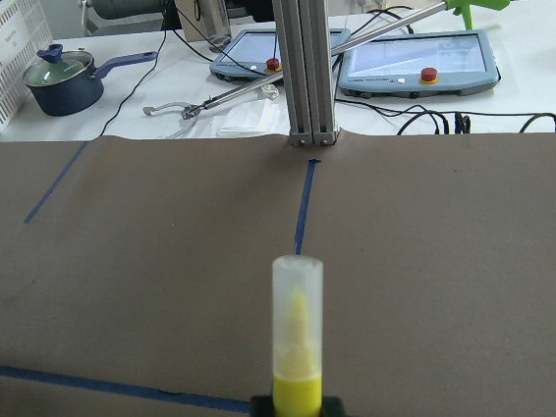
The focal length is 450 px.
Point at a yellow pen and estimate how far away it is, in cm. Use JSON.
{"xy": [298, 274], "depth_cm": 14.6}
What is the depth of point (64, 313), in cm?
52.0
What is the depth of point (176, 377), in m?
0.44
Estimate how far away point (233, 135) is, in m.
0.89
